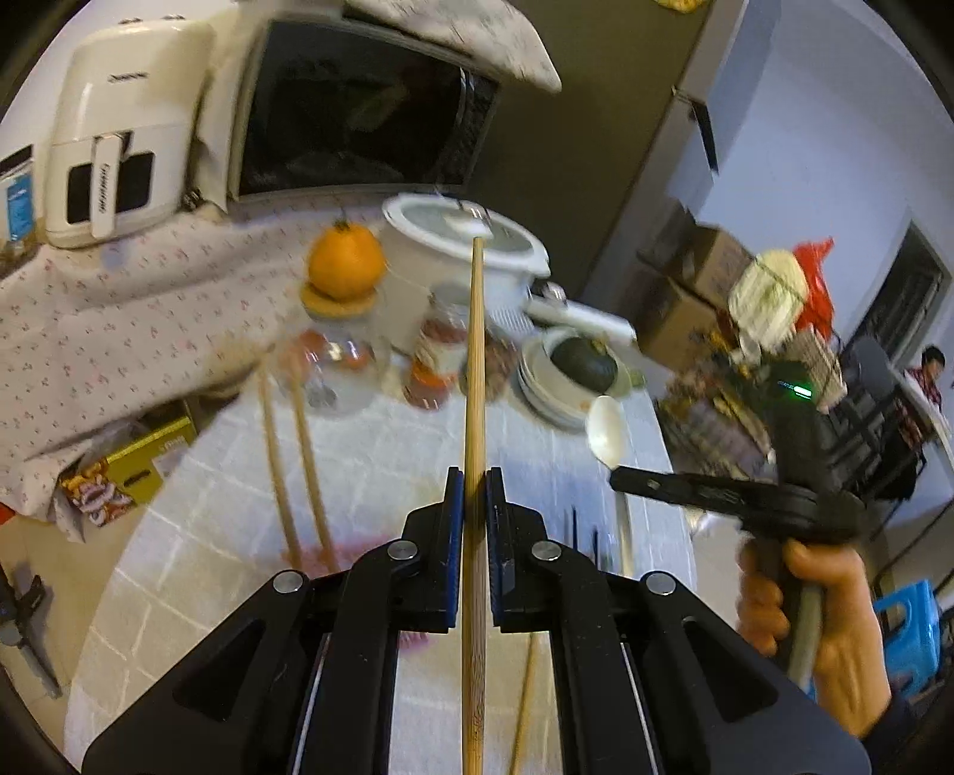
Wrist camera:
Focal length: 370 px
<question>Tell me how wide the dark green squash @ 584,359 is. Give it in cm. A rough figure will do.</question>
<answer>9 cm, roughly.</answer>
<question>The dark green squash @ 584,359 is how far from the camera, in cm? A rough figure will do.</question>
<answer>Somewhere near 46 cm.</answer>
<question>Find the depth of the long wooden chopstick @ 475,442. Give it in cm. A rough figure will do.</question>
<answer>Depth: 13 cm.</answer>
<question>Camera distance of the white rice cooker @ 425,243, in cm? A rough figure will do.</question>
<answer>Looks like 38 cm.</answer>
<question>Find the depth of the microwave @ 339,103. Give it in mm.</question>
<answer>The depth is 341 mm.</answer>
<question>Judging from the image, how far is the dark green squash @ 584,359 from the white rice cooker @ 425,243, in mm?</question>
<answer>Close to 245 mm.</answer>
